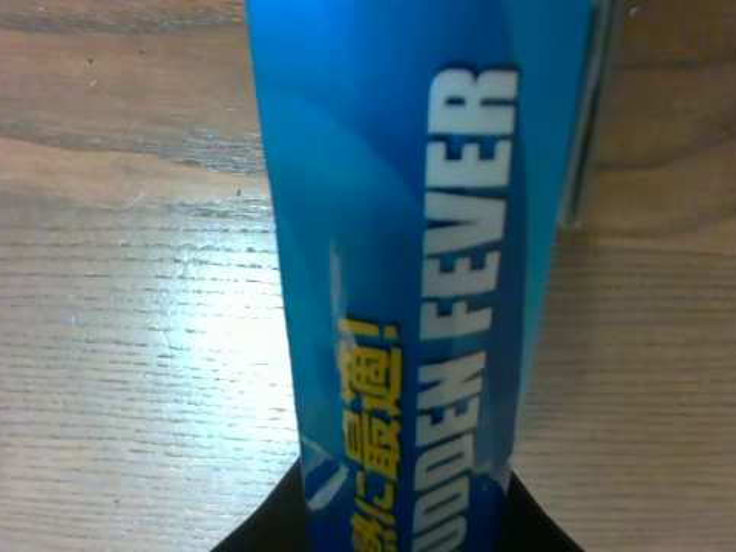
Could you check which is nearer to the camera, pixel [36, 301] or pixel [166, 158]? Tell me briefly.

It's pixel [166, 158].

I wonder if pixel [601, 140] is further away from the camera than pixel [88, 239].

no

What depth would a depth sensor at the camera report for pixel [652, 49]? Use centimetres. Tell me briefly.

That's 12.1 centimetres.

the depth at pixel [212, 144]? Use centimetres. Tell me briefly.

14.2 centimetres or so.

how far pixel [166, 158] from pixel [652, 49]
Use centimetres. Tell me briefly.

13.4 centimetres or so.

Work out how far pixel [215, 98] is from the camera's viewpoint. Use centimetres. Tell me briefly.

Looks like 13.7 centimetres.

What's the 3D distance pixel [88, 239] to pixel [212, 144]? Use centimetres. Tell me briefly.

~5.2 centimetres

